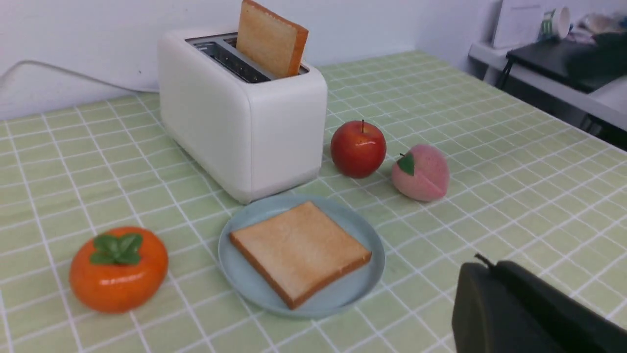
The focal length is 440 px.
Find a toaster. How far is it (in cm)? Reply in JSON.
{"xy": [245, 116], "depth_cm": 47.0}
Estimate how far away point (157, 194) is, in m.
0.560
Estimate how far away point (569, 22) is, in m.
1.435
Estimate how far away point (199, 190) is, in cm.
57.8
